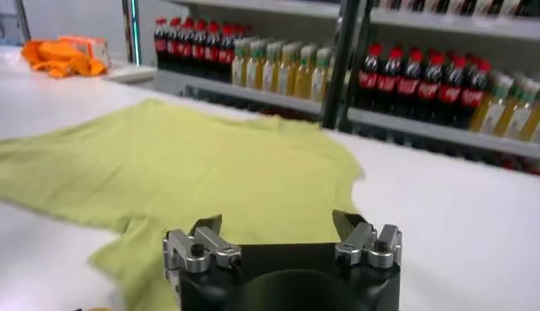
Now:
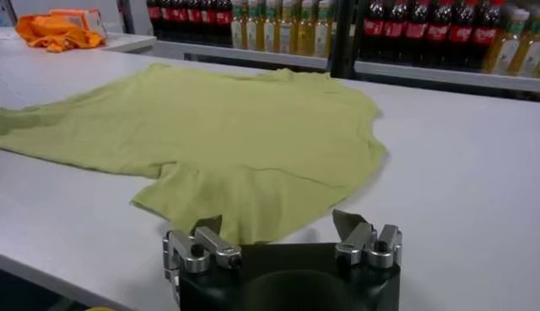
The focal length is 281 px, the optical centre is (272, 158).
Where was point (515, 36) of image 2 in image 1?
[500, 101]
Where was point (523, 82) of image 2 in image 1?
[509, 144]
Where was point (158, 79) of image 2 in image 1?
[148, 118]
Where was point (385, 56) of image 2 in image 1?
[377, 106]
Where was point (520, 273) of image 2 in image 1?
out of view
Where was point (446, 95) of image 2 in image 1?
[430, 158]
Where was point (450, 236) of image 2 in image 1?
out of view
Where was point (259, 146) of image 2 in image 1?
[234, 204]
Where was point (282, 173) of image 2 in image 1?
[250, 240]
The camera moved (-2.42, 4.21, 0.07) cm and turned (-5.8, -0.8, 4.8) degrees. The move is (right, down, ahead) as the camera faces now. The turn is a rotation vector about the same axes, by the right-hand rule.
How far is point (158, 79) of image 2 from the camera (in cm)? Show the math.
Same point in image 1: (148, 118)
Lens distortion: small
With the camera's turn undone = (148, 118) rotated by (5.8, 0.8, -4.8) degrees = (146, 99)
Parallax in y = 99 − 79 = 20 px
Pixels from centre = 99 − 158 = -59 px
Depth = (focal length × move down − pixels from centre × move ahead) ÷ parallax = (281 × 4.21 − (-59) × 0.07) ÷ 20 = (1183.01 − (-4.13)) ÷ 20 = 1187.14 ÷ 20 = 59.4 cm
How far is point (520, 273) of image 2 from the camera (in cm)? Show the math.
Same point in image 1: out of view, so can't triangulate
Depth by eye ≈ 22.3 cm
